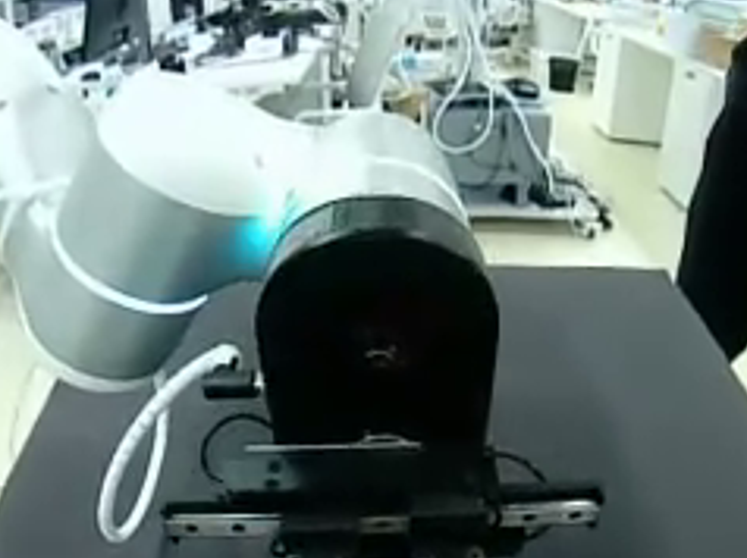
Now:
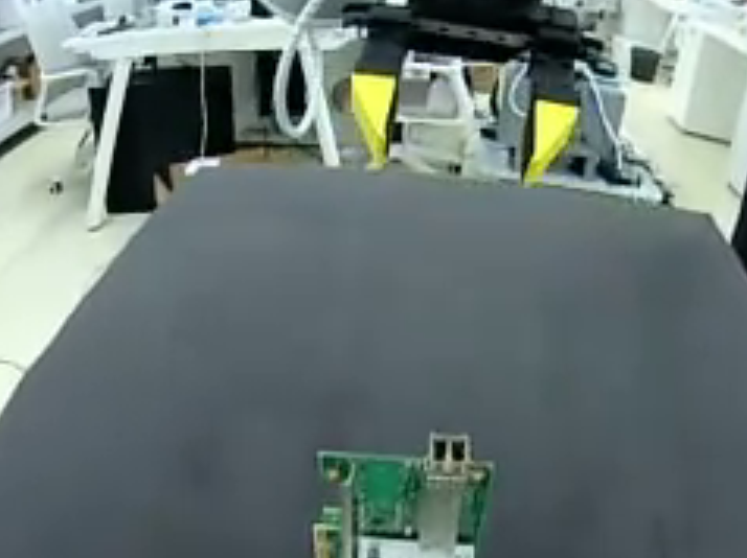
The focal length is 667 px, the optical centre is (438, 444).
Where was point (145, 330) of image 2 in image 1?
[80, 514]
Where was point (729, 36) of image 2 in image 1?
[647, 37]
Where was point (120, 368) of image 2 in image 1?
out of view
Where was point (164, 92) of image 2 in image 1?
hidden
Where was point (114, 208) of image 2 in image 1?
hidden
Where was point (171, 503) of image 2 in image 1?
out of view
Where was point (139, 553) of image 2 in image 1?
out of view
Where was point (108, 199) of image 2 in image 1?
hidden
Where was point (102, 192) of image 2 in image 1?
hidden
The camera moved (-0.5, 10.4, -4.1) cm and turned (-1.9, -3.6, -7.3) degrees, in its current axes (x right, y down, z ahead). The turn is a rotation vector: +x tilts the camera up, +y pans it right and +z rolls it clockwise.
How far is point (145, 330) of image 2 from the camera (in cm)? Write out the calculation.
Same point in image 1: (80, 514)
Lens distortion: too large to triangulate
Estimated depth: about 52.8 cm
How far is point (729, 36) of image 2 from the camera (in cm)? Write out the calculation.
Same point in image 1: (647, 37)
Lens distortion: too large to triangulate
Estimated depth: about 290.4 cm
